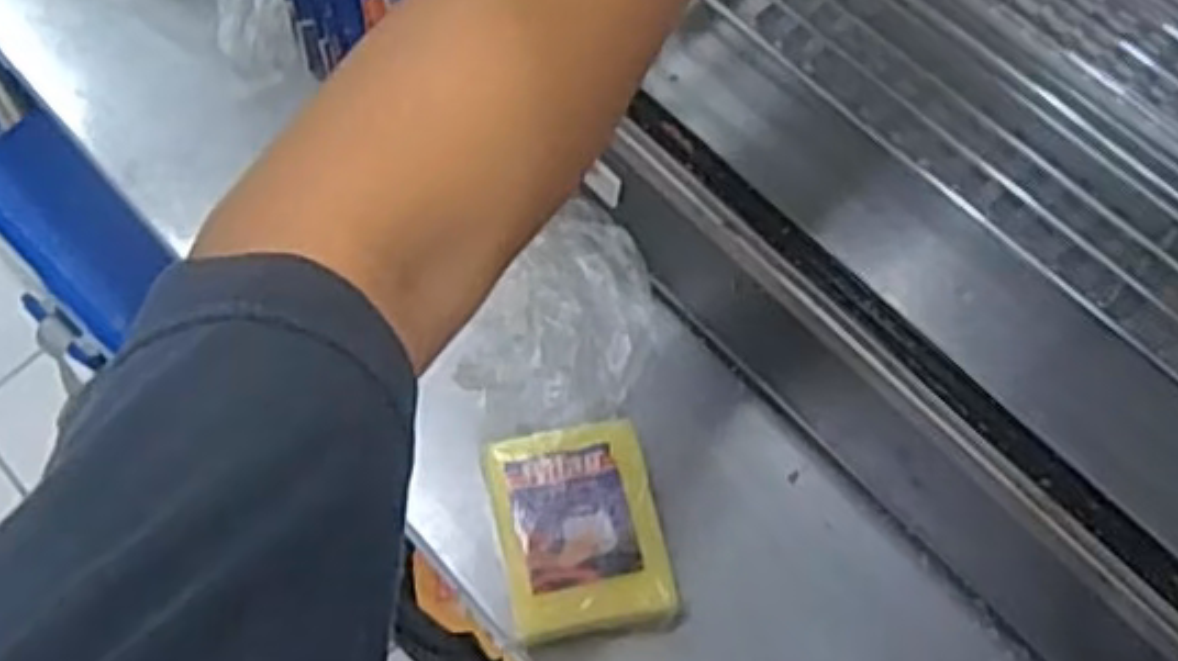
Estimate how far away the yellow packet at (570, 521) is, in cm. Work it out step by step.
Edge pixels: (563, 428), (604, 636)
Physical size ≈ 11.2 cm
Size in the image = sqrt((604 - 563)^2 + (636 - 428)^2) = 212 px
Focal length ≈ 1260 px
Distance = focal length * physical size / size in the image = 1260 * 11.2 / 212 = 66.6 cm
